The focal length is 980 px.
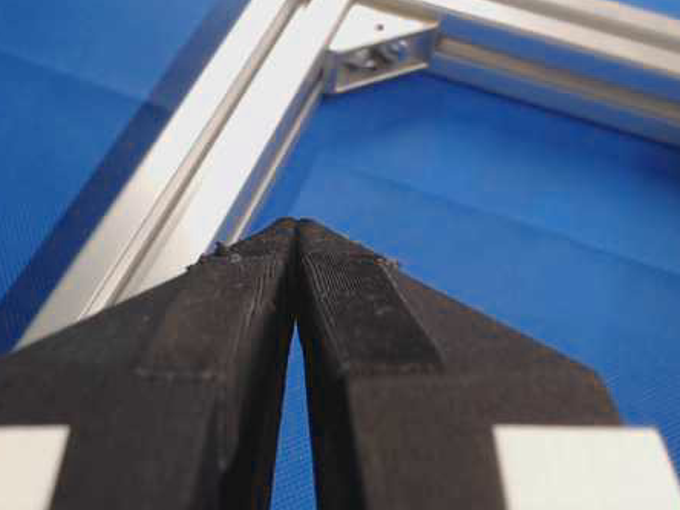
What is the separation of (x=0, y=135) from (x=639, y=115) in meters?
0.198

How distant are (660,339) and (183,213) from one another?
13.3 centimetres

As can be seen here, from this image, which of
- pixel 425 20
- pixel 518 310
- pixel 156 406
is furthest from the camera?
pixel 425 20

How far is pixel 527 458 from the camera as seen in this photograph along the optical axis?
0.069 meters

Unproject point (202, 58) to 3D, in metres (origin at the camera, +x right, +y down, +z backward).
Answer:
(-0.045, -0.065, -0.317)

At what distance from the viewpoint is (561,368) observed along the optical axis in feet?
0.260

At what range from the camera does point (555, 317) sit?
0.269 meters

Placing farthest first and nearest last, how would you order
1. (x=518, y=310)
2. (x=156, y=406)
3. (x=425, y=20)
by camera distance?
1. (x=425, y=20)
2. (x=518, y=310)
3. (x=156, y=406)

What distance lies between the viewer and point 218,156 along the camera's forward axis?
259mm

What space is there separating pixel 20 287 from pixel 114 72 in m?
0.087

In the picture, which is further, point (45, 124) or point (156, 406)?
point (45, 124)

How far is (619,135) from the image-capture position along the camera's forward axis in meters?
0.317

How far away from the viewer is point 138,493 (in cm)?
6.5

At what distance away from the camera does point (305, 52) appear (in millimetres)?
288

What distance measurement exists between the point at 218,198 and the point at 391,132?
0.256ft

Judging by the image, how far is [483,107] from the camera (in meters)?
0.318

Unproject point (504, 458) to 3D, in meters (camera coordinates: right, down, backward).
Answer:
(0.011, 0.014, -0.069)

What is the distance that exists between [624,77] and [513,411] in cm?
25.8

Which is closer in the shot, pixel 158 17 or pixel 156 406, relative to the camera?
pixel 156 406

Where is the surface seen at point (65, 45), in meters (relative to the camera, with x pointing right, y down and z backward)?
(-0.090, -0.069, -0.313)

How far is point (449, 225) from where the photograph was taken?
28.5 cm

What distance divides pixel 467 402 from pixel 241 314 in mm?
33
